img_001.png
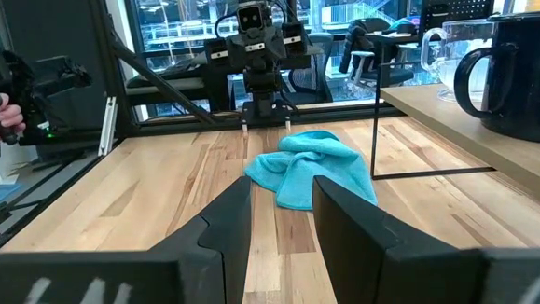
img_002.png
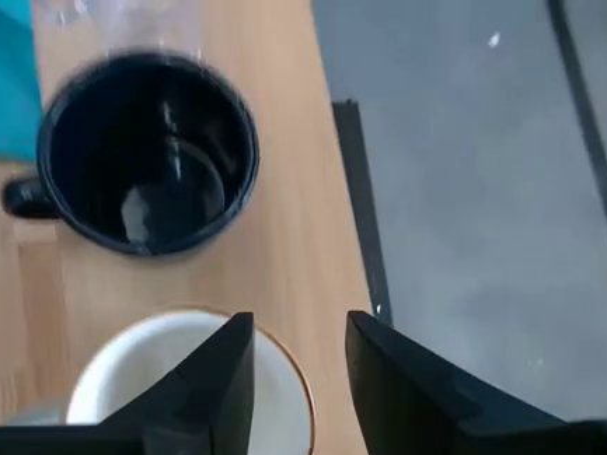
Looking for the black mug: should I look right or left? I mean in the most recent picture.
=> left
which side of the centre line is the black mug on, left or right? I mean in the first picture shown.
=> right
